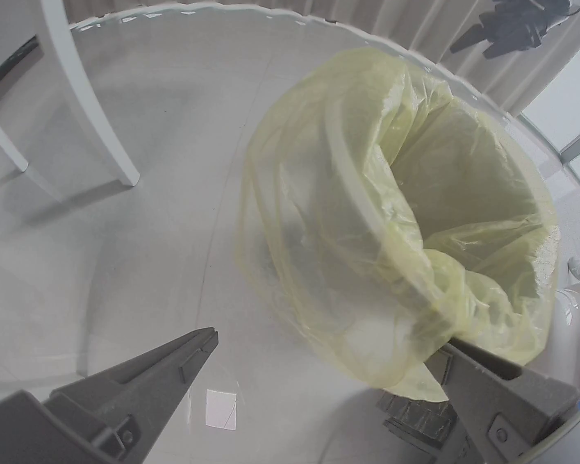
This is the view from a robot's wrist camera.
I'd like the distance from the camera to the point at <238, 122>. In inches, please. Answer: 16.2 inches
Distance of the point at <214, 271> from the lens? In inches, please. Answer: 11.6 inches
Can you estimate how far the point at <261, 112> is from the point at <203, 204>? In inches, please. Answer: 10.1 inches
